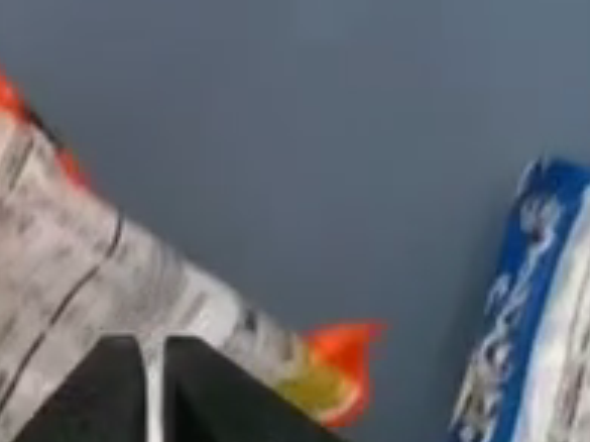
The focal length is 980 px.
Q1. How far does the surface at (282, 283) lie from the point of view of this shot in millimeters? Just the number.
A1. 236

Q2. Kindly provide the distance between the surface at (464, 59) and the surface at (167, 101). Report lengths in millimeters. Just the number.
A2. 73

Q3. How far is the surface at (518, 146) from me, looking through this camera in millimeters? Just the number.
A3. 252

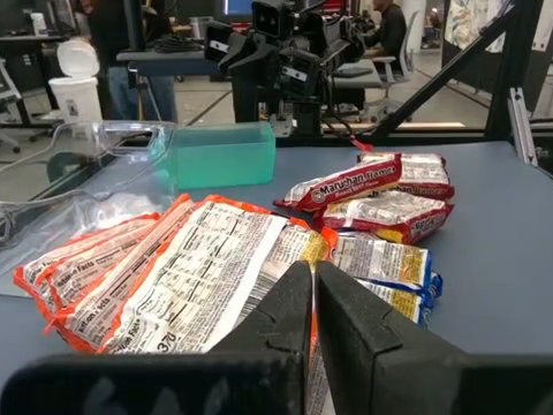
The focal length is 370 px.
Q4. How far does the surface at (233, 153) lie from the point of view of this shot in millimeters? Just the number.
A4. 547

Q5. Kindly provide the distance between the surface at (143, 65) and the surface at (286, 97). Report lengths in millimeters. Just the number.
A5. 767

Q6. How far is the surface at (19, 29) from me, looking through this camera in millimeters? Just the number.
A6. 3727

